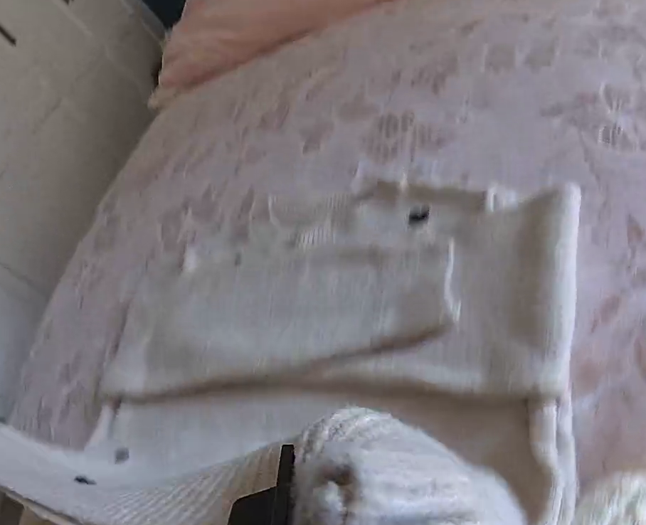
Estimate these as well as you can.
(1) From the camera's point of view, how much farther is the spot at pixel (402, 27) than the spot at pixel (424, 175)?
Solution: ~30.7 cm.
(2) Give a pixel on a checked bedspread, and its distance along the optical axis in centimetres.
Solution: Not in the image.
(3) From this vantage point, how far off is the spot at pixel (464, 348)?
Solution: ~30.1 cm.
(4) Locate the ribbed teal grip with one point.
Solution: Not found.
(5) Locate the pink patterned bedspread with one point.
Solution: (633, 107)
